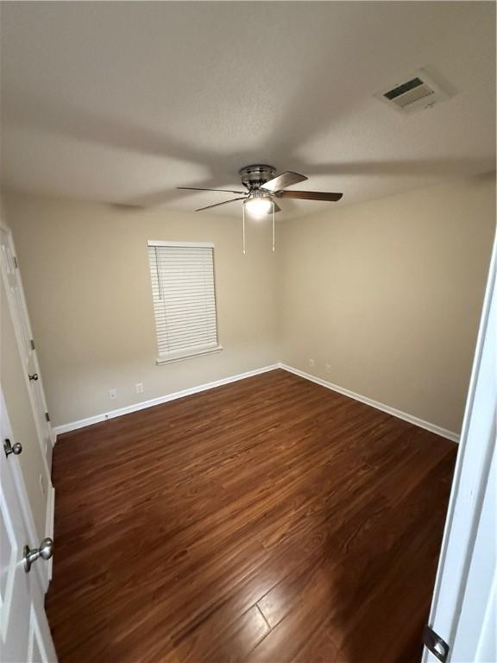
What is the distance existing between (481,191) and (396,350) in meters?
1.61

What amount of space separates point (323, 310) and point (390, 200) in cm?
149

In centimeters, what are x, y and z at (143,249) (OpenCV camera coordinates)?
(-120, -94, 311)

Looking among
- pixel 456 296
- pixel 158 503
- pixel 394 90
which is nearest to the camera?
pixel 394 90

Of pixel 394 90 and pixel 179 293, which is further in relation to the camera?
pixel 179 293

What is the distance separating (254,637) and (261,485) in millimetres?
922

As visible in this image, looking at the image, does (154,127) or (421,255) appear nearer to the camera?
(154,127)

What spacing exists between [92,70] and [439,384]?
11.1ft

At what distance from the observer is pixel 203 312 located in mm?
3699

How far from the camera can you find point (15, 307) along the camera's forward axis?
6.81 ft

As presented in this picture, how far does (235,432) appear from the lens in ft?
9.42

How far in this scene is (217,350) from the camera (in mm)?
3908

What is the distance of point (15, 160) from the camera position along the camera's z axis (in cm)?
173

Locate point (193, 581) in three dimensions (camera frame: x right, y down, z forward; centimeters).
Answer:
(-30, 139, 151)

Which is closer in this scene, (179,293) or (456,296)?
(456,296)

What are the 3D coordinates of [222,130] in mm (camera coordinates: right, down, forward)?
(-141, -1074, 1451)

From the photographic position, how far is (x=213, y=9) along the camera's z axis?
80 cm

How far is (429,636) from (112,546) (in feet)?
5.99

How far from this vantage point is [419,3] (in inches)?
31.0

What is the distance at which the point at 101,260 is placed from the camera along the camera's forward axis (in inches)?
114

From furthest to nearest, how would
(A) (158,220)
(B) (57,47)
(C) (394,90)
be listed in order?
(A) (158,220) > (C) (394,90) > (B) (57,47)

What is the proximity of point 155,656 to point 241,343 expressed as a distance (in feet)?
10.6

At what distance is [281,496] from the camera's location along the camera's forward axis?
6.74 ft
